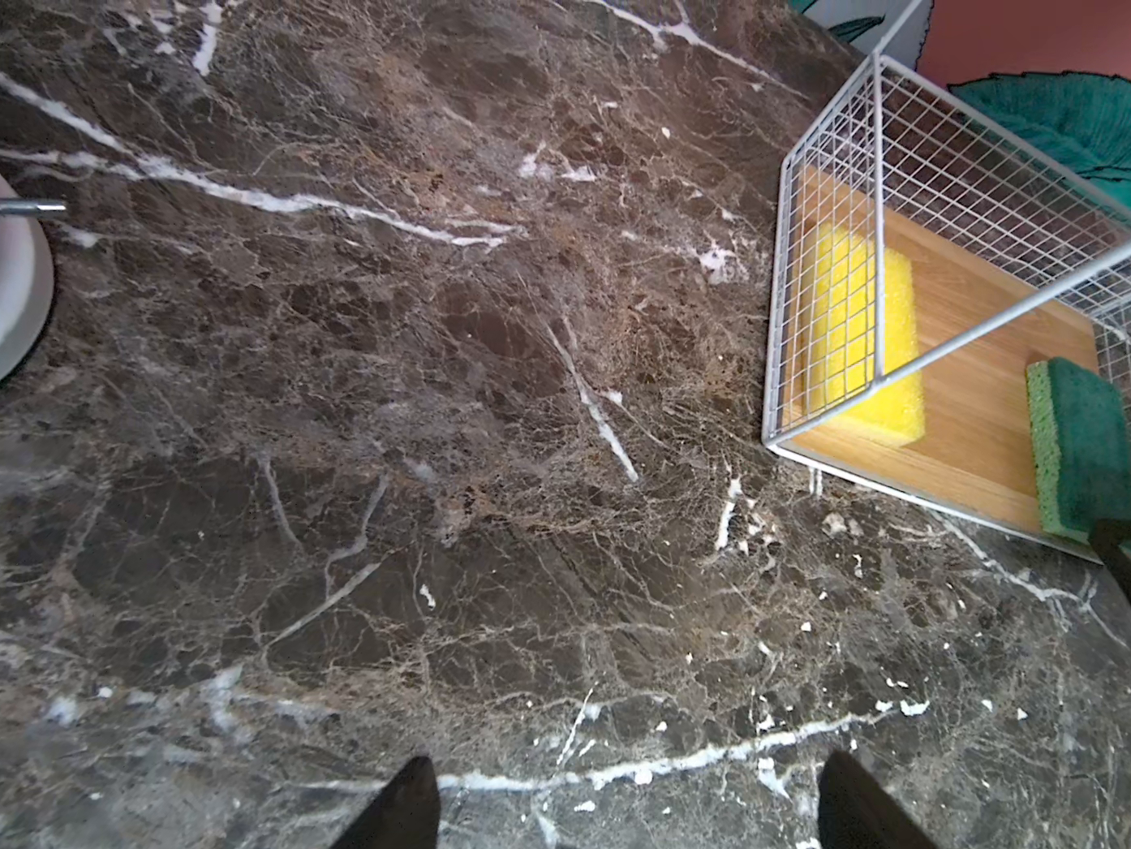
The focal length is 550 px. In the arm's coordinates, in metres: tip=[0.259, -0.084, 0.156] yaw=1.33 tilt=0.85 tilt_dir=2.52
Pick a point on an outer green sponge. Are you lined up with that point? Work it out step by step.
Outer green sponge: pixel (1081, 441)
Where the gripper would land if lowered straight down: (488, 710)
Error right in the image: about 0.371 m
Error up in the image: about 0.148 m
Image right, in the arm's axes = (cos(yaw), sin(yaw)) = (cos(1.33), sin(1.33)) = (0.238, 0.971)
Image up, in the arm's axes = (-sin(yaw), cos(yaw)) = (-0.971, 0.238)
Move = error right * image right + error up * image up = 0.371 * (0.238, 0.971) + 0.148 * (-0.971, 0.238) = (-0.055, 0.395) m
New position = tip + move = (0.259, -0.084) + (-0.055, 0.395) = (0.204, 0.311) m
Length of the move = sqrt((-0.055)^2 + 0.395^2) = 0.399 m
Lined up (within 0.02 m)? 0.399 >= 0.02, so no
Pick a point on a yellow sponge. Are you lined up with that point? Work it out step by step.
Yellow sponge: pixel (892, 420)
Where the gripper would land if lowered straight down: (488, 710)
Error right in the image: about 0.206 m
Error up in the image: about 0.138 m
Image right, in the arm's axes = (cos(yaw), sin(yaw)) = (cos(1.33), sin(1.33)) = (0.238, 0.971)
Image up, in the arm's axes = (-sin(yaw), cos(yaw)) = (-0.971, 0.238)
Move = error right * image right + error up * image up = 0.206 * (0.238, 0.971) + 0.138 * (-0.971, 0.238) = (-0.085, 0.233) m
New position = tip + move = (0.259, -0.084) + (-0.085, 0.233) = (0.174, 0.149) m
Length of the move = sqrt((-0.085)^2 + 0.233^2) = 0.248 m
Lined up (within 0.02 m)? 0.248 >= 0.02, so no
